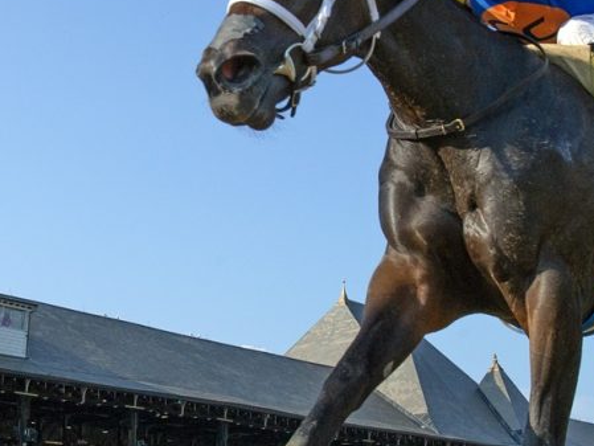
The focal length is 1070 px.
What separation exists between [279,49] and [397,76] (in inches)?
26.7

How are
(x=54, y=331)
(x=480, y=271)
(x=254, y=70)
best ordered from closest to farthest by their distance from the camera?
(x=254, y=70), (x=480, y=271), (x=54, y=331)

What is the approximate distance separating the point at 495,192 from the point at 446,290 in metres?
0.54

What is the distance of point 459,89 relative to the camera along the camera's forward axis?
13.6 feet

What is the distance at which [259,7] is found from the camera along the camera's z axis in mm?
3682

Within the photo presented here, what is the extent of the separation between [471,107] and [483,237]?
1.70 feet

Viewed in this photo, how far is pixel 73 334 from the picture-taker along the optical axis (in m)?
31.3

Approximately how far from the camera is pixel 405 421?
38.2 metres

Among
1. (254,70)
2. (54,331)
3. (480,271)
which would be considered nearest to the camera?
(254,70)

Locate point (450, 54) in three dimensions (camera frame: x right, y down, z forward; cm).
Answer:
(61, -66, 418)

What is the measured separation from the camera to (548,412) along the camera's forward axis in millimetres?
3836

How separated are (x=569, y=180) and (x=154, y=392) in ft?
80.8

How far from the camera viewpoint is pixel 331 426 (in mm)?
4044

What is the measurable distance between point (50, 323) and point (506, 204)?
2881cm

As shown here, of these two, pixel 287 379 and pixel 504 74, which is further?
pixel 287 379

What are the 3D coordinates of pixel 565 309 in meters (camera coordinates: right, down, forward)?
(1.00, 0.32, 3.90)

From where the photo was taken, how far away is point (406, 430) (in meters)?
34.1

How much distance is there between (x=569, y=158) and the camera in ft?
13.4

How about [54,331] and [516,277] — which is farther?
[54,331]

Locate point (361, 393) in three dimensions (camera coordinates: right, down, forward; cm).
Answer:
(25, 66, 411)

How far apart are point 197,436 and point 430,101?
31.0 meters

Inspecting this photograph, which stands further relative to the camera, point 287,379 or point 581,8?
point 287,379

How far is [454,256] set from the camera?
13.9 ft
